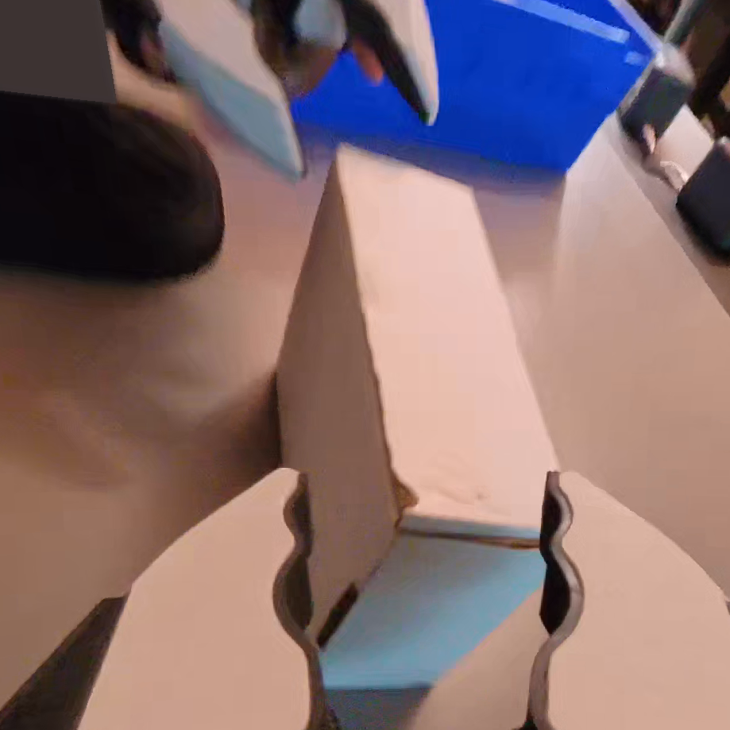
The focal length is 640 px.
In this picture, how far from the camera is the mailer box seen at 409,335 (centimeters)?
It's roughly 18.7 cm from the lens.

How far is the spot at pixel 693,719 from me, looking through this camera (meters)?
Roughly 0.063 m.

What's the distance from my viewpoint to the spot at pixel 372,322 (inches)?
Its depth is about 7.3 in.

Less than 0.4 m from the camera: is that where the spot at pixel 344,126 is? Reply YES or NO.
NO

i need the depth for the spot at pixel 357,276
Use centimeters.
Estimated at 20.0 cm.

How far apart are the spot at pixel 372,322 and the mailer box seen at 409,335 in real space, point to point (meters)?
Around 0.011 m, point to point.

